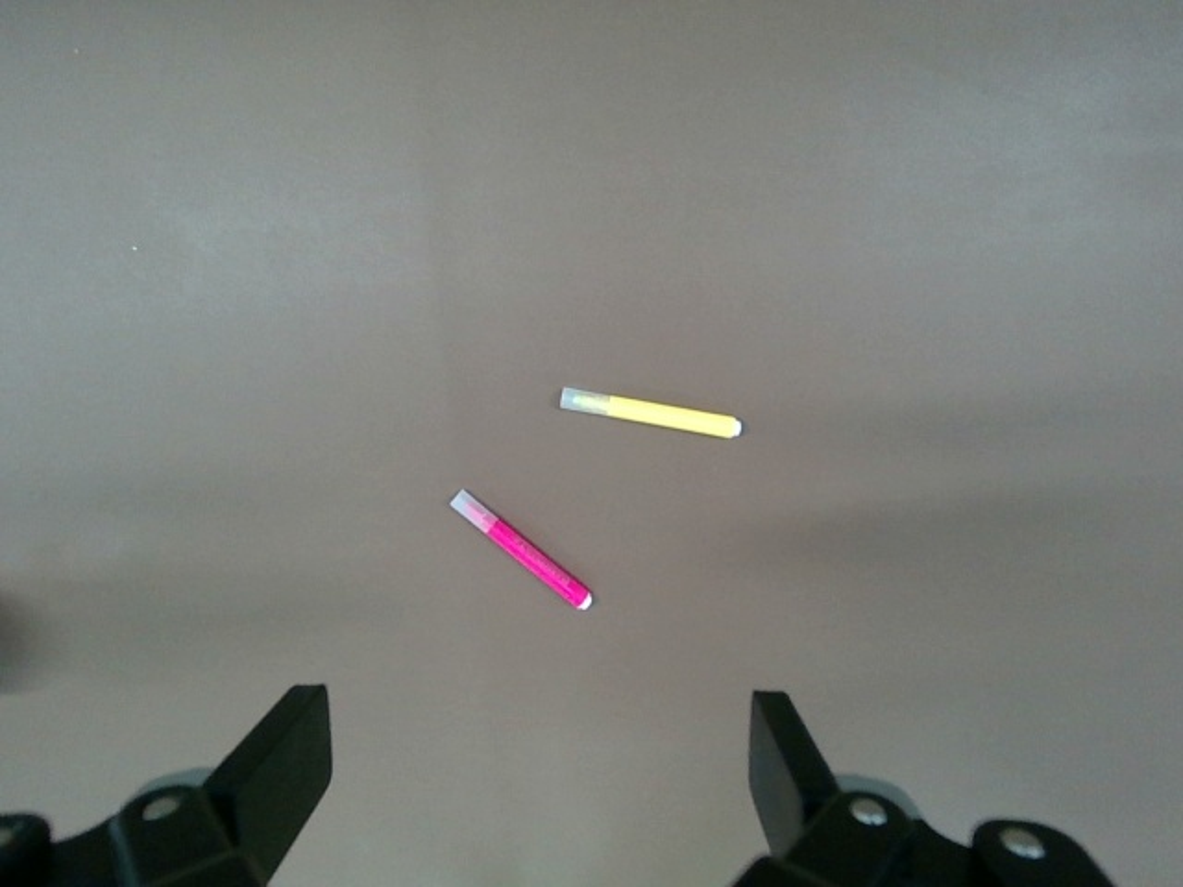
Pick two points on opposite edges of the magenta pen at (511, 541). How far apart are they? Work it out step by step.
Physical span: about 13.3 cm
Edges: (454, 496), (590, 605)
Span in pixels = sqrt((590 - 454)^2 + (605 - 496)^2) = 174 px
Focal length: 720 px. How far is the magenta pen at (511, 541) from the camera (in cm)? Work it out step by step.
Depth = focal length * physical span / span in pixels = 720 * 13.3 / 174 = 55.0 cm
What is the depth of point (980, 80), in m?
0.47
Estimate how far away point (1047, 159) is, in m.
0.48
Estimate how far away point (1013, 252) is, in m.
0.49
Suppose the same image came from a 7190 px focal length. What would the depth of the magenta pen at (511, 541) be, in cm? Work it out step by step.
Depth = focal length * physical span / span in pixels = 7190 * 13.3 / 174 = 549.6 cm
